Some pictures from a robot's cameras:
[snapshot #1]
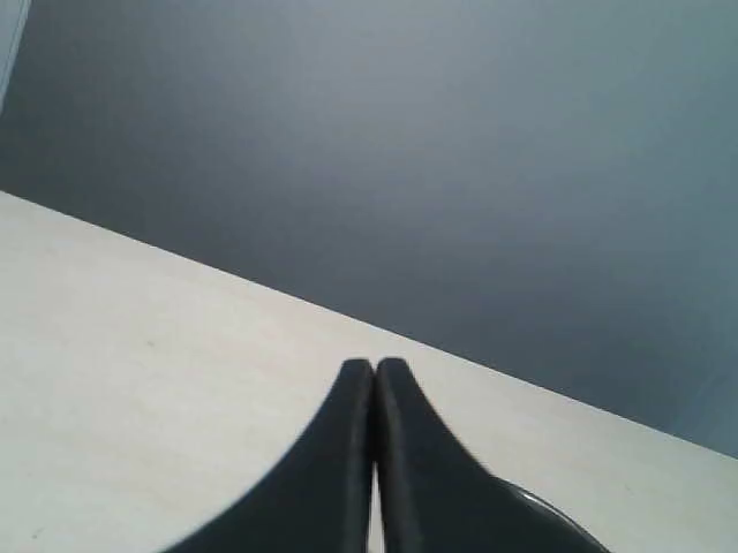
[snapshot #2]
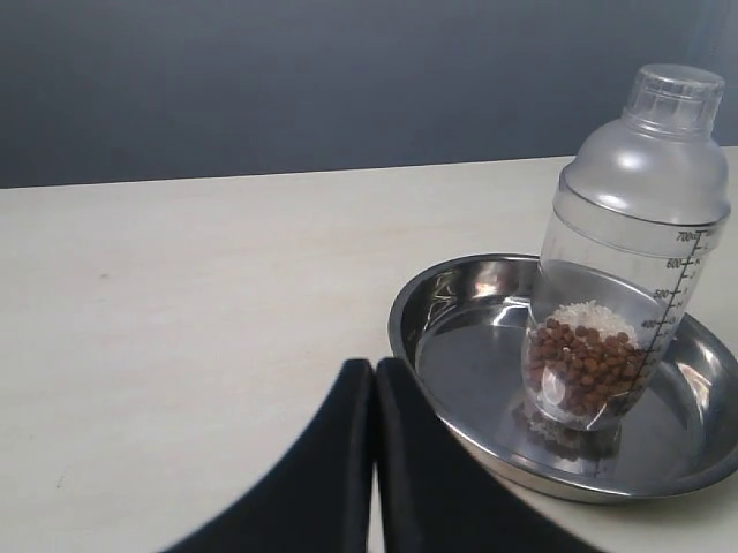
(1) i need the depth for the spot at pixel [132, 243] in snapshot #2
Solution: Approximately 51.5 cm.
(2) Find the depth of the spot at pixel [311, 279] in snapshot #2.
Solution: I'd say 49.0 cm.
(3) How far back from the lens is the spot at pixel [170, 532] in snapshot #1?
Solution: Somewhere near 33.3 cm.
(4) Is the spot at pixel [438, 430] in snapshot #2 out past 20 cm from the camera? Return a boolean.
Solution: False
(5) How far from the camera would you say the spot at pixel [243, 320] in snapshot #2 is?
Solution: The spot at pixel [243, 320] in snapshot #2 sits about 43.1 cm away.
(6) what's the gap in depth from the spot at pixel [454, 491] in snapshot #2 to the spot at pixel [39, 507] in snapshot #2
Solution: Just about 21.9 cm.
